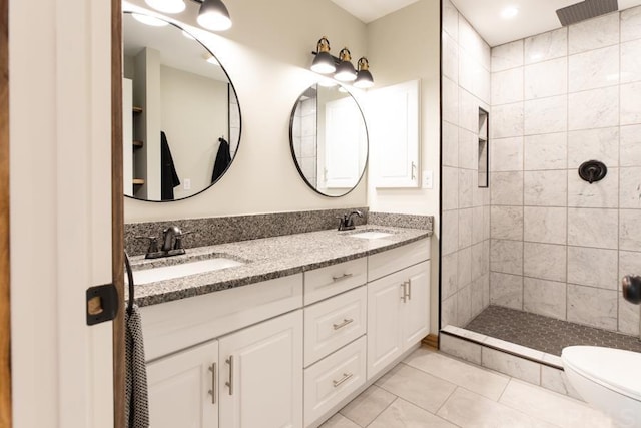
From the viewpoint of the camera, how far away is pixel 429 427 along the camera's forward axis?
1.55 m

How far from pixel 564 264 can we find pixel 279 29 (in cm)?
290

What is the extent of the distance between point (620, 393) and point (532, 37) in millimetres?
2846

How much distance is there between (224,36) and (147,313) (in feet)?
4.88

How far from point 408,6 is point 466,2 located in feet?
1.35

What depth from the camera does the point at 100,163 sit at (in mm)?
516

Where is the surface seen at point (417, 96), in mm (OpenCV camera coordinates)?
(710, -860, 2350)

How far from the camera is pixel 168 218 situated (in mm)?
1548

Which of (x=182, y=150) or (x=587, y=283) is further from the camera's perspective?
(x=587, y=283)

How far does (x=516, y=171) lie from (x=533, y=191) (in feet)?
0.75

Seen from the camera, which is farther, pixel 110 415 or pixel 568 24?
pixel 568 24

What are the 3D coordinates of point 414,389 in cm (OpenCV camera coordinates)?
(54, 102, 186)

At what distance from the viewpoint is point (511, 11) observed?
7.96 ft

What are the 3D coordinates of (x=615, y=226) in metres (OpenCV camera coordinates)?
(2.27, 0.09, 2.46)

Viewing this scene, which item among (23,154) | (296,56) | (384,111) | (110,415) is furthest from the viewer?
(384,111)

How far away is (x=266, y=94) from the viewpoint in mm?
1959

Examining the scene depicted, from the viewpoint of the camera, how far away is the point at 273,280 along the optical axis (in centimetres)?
121

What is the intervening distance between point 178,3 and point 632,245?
132 inches

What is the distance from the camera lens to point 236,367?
1.10 m

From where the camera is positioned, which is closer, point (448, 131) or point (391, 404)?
point (391, 404)

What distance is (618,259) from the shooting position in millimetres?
2461

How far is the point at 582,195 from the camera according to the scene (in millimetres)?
2598

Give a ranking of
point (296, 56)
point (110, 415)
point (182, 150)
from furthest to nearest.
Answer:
point (296, 56), point (182, 150), point (110, 415)
